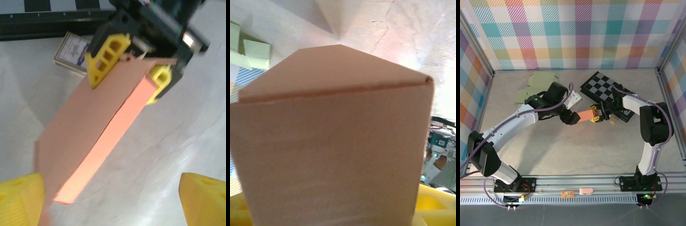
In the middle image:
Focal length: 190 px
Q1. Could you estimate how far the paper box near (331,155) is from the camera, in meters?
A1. Around 0.046 m.

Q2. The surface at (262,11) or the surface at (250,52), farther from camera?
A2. The surface at (250,52) is the farther one.

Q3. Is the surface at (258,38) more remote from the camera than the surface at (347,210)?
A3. yep

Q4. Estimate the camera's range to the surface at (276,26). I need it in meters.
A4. About 0.186 m from the camera.

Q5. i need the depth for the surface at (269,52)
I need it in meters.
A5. The surface at (269,52) sits about 0.284 m away.

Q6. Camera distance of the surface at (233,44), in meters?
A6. Its depth is about 0.236 m.

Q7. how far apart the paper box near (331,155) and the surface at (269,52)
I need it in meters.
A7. That's roughly 0.282 m.

